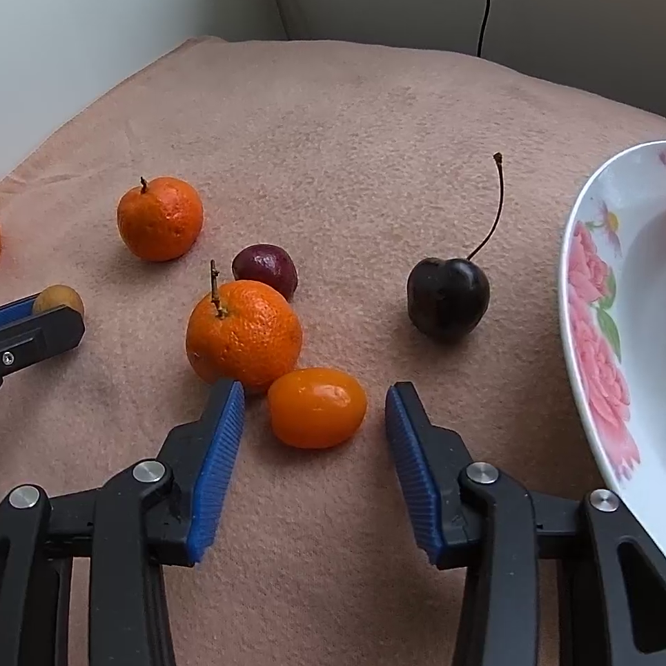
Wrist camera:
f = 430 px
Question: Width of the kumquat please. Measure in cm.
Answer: 3

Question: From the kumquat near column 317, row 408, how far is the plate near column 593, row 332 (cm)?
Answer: 8

